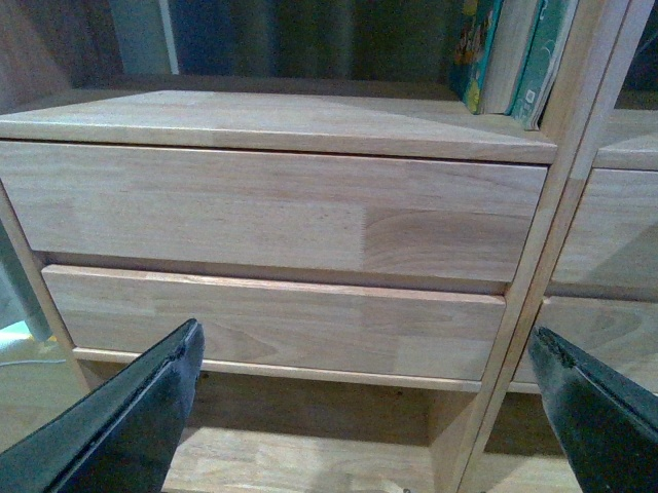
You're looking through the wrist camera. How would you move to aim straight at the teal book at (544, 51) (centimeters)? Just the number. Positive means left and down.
-19.5, -4.2
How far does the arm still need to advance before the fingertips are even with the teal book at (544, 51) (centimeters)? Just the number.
34.9
